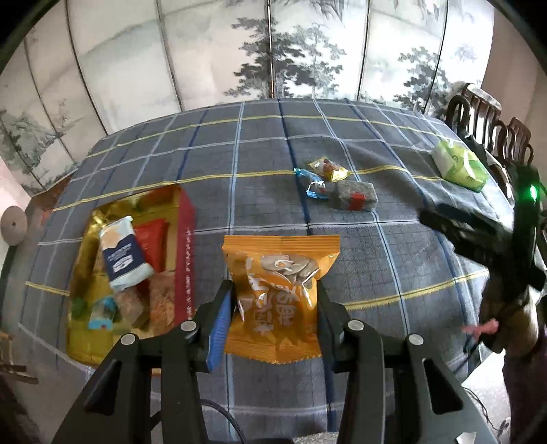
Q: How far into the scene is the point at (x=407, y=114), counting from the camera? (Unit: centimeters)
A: 50.9
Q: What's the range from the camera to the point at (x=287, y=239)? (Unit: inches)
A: 4.6
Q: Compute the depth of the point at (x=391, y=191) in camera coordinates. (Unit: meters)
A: 0.302
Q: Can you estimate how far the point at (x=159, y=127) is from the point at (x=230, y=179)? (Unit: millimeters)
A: 360
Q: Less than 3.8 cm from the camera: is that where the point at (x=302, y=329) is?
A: no
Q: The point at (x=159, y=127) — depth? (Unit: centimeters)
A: 47.9
